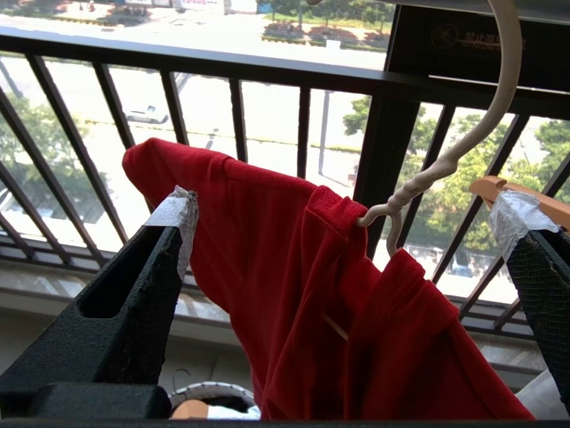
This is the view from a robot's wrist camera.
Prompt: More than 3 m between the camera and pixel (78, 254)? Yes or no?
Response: No

